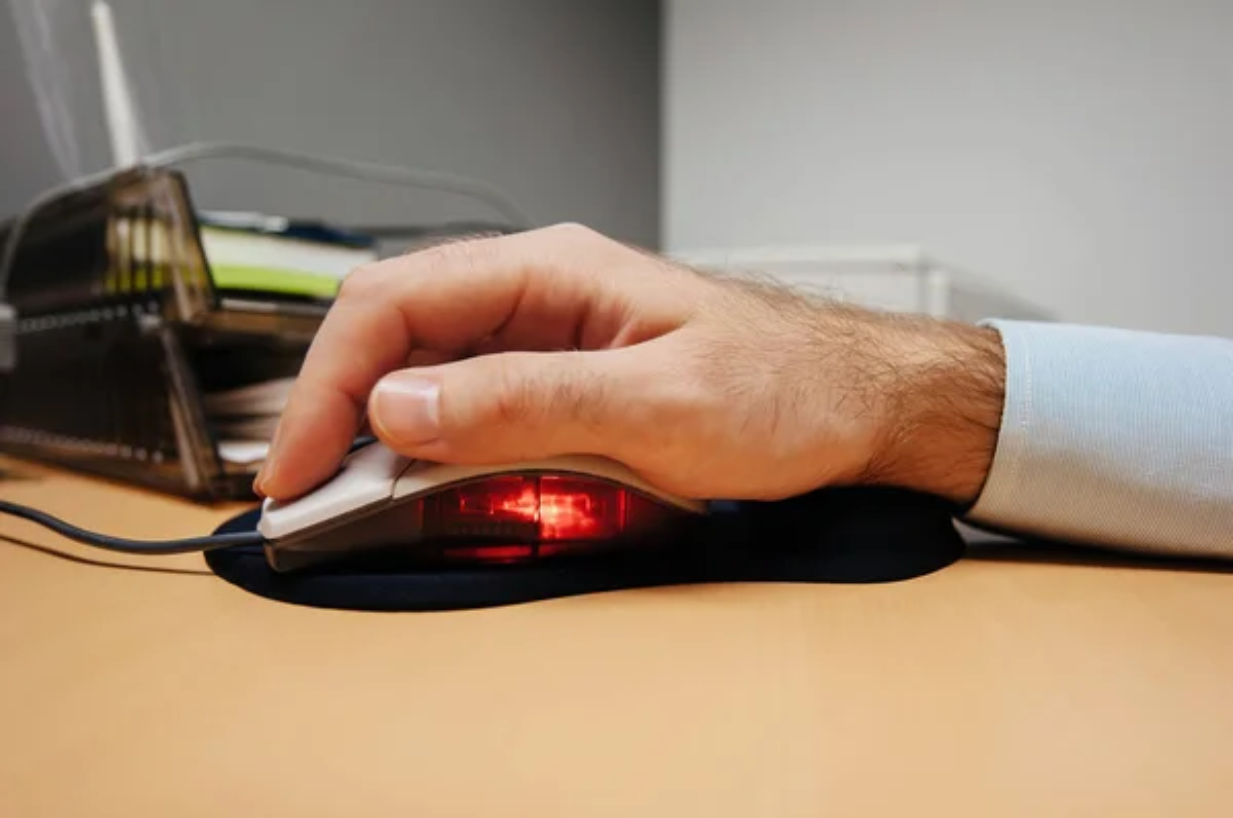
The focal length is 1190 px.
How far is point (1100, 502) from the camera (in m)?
0.325
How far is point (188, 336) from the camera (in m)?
0.420
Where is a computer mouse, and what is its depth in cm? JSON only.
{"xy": [467, 512], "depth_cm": 30.4}
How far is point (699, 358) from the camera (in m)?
0.301
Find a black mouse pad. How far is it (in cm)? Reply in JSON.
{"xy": [675, 564], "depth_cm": 31.2}
